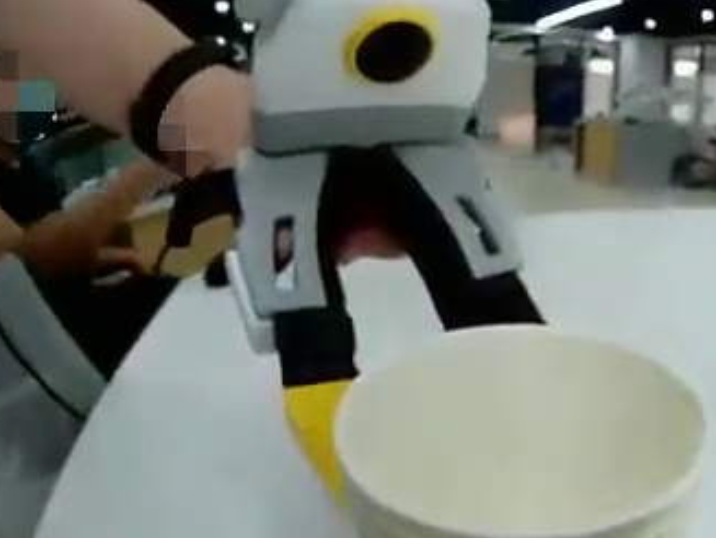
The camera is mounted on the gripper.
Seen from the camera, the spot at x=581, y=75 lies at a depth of 5.13 meters.
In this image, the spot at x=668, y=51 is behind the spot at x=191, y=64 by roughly 4.43 meters.
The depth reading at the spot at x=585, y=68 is 5.10 meters.
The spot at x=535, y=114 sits 5.44 meters from the camera.
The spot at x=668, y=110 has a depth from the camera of 4.28 meters.
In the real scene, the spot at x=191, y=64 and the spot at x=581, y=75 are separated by 6.15 meters, point to point.
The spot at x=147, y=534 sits 0.21 meters from the camera.
